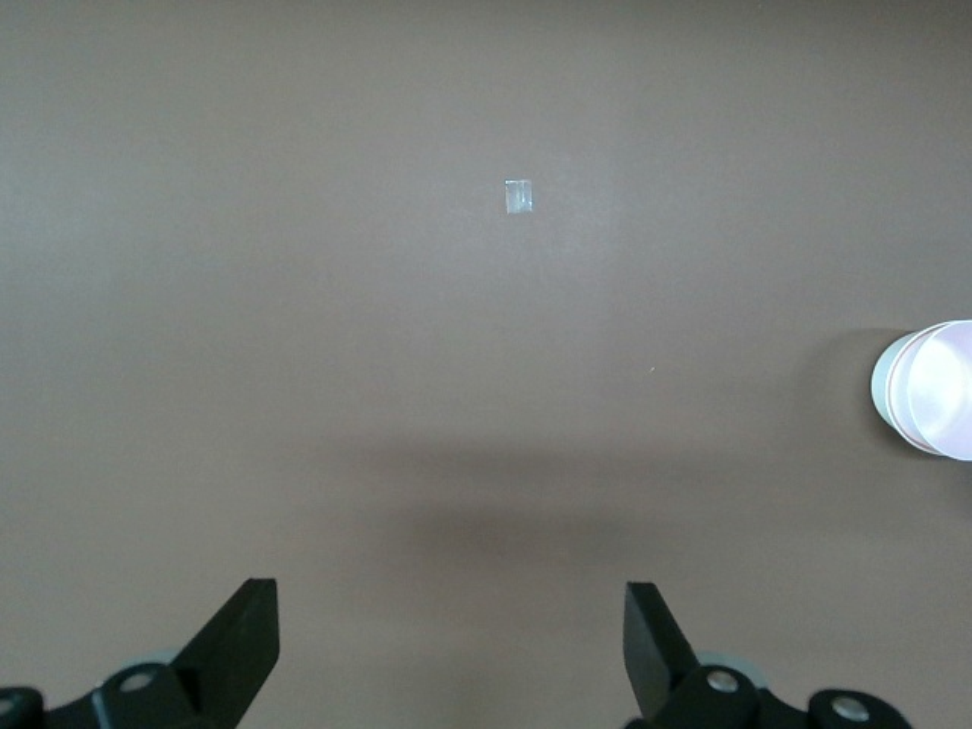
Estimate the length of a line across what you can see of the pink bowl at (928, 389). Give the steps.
True size ≈ 10.3 cm
Edge pixels: (921, 331), (921, 450)
Size in pixels = 450 - 331 = 119 px
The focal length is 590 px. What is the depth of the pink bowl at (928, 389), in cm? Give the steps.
Distance = focal length × true size / size in pixels = 590 × 10.3 / 119 = 51.1 cm
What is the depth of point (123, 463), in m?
0.606
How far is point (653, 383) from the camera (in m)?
0.562
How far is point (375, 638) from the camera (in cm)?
60.7
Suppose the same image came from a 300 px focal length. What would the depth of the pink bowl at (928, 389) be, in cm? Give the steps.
Distance = focal length × true size / size in pixels = 300 × 10.3 / 119 = 26.0 cm
